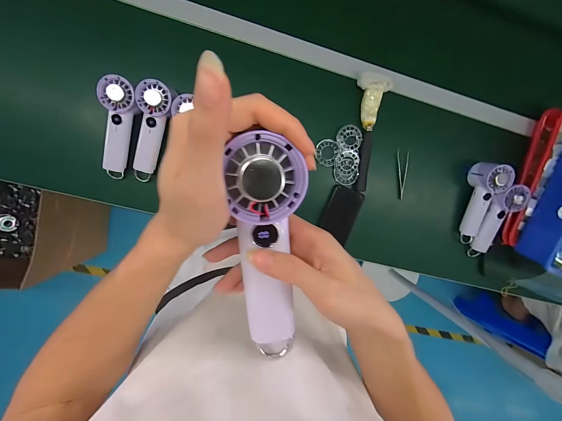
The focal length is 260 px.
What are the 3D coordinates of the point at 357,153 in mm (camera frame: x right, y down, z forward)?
(173, -128, 587)

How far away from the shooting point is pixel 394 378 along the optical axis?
267mm

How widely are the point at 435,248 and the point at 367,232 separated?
8.05 inches

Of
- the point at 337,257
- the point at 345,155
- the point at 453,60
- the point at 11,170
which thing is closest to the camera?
the point at 337,257

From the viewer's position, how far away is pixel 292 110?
2.388ft

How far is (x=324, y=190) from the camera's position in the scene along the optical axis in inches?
23.55

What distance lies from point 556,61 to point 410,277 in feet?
3.625

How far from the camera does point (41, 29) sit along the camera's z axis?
845 mm

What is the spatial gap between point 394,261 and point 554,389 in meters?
0.508

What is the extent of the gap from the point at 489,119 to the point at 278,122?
0.698 meters

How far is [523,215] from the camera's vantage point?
644 mm

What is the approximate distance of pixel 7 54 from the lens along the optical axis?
0.833m

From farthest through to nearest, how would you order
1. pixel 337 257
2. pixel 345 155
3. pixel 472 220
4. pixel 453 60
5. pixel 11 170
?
1. pixel 11 170
2. pixel 453 60
3. pixel 472 220
4. pixel 345 155
5. pixel 337 257

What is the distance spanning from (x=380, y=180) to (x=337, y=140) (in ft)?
0.468

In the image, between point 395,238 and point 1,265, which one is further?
point 1,265

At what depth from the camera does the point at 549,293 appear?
0.659 meters

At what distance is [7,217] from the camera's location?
1007mm

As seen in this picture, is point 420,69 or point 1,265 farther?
point 1,265

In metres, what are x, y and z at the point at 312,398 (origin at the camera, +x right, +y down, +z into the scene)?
(0.024, 0.142, 0.197)

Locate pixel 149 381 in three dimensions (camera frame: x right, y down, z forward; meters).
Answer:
(-0.104, 0.136, 0.206)

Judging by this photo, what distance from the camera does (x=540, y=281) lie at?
641mm

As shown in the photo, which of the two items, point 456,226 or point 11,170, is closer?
point 456,226

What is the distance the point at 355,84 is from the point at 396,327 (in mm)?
512
